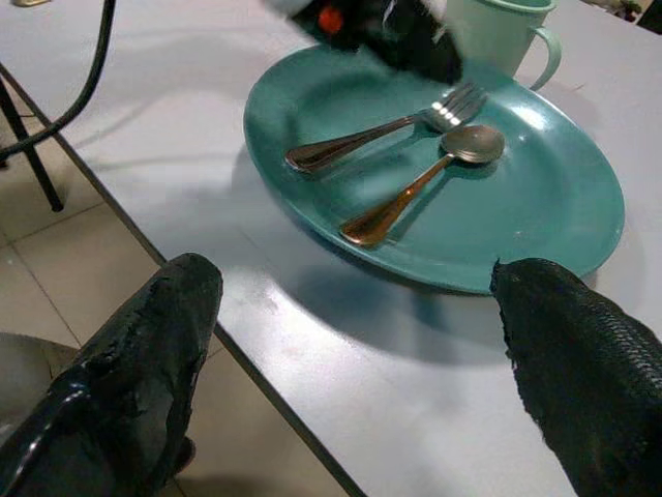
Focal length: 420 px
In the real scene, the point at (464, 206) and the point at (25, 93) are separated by 29 cm, point to point.
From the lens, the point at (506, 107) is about 30 cm away.
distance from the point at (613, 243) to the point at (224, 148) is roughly 22 cm
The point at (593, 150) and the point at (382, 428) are 22 cm apart.
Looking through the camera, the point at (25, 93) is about 27 cm away.
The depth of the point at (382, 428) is 17 cm.
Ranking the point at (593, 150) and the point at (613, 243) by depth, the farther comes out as the point at (593, 150).
